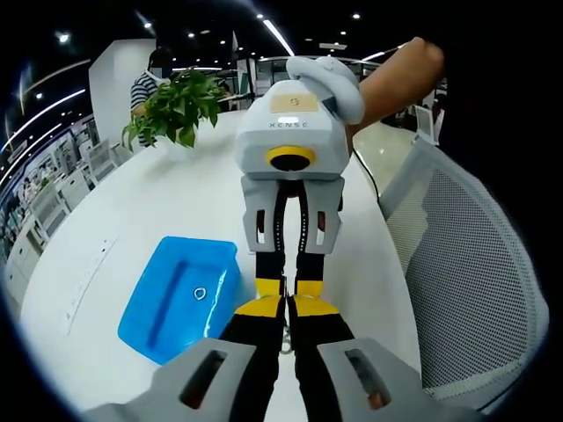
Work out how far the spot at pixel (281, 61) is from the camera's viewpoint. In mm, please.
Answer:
4431 mm
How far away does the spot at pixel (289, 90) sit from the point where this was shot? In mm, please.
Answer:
90 mm
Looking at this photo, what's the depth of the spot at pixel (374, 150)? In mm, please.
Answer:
2798 mm
